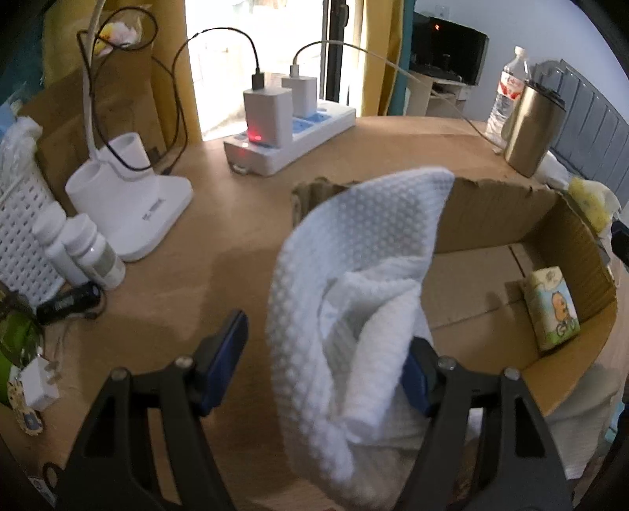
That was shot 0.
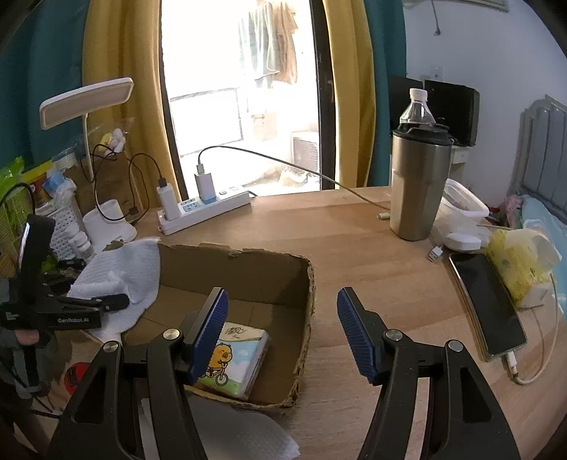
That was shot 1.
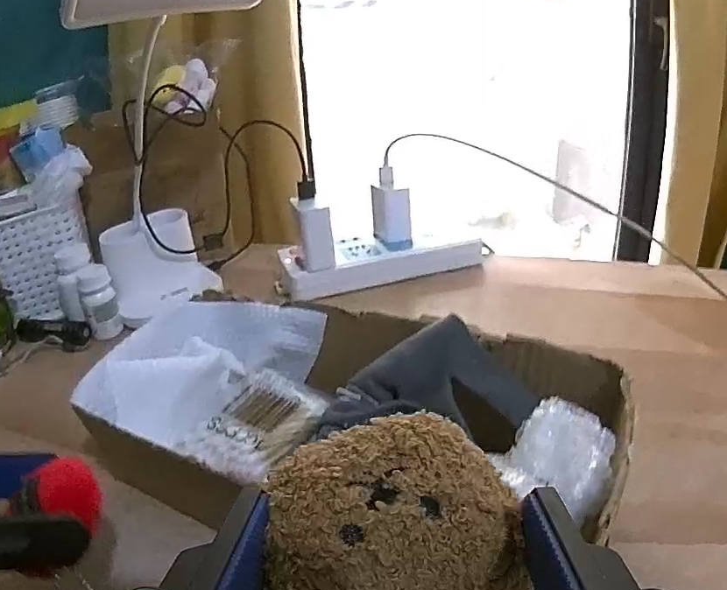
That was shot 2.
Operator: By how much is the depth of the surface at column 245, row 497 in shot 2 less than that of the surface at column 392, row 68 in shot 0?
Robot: 59.9 centimeters
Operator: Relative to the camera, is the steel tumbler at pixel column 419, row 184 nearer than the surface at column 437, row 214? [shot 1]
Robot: yes
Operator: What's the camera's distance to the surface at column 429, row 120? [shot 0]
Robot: about 36.5 centimeters
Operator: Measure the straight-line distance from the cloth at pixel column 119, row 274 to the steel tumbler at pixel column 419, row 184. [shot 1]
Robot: about 39.3 centimeters
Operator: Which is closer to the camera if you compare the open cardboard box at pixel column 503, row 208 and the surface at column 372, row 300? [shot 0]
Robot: the surface at column 372, row 300
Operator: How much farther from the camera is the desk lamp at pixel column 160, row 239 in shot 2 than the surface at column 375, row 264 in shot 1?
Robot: 20.8 centimeters
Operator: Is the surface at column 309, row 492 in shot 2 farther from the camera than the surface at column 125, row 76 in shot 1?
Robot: no
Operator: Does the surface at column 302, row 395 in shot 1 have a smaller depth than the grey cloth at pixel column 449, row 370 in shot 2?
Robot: yes
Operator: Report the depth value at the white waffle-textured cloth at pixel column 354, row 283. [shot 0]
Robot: about 9.4 centimeters
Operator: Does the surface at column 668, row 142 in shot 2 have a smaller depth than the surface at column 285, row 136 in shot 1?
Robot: yes
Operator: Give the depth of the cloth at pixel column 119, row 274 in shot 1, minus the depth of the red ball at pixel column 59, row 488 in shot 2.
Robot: 5.3 centimeters
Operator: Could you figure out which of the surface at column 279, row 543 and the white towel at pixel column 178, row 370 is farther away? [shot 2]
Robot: the white towel at pixel column 178, row 370
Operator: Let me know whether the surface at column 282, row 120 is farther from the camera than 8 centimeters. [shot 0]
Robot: yes
